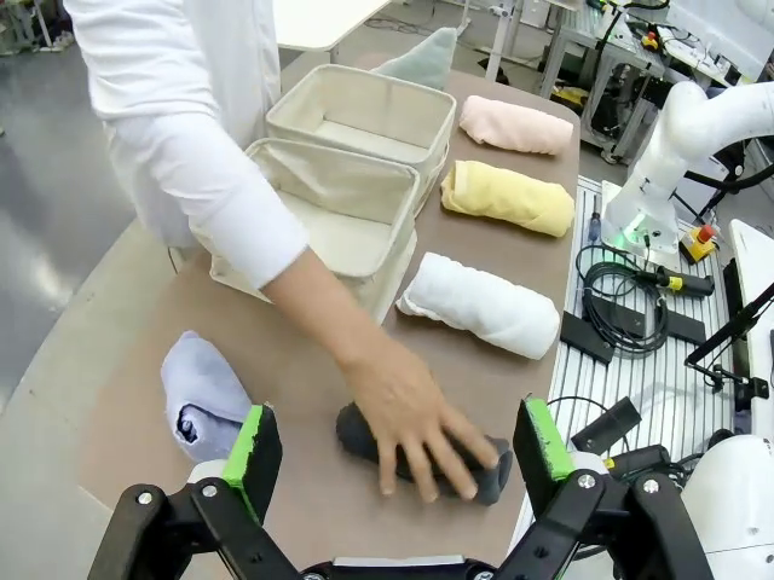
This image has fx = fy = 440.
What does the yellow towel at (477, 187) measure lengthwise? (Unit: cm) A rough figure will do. 24
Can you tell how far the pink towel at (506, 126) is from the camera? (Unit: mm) 818
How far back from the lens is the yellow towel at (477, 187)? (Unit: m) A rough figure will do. 0.70
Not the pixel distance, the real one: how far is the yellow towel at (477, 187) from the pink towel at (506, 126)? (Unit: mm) 218
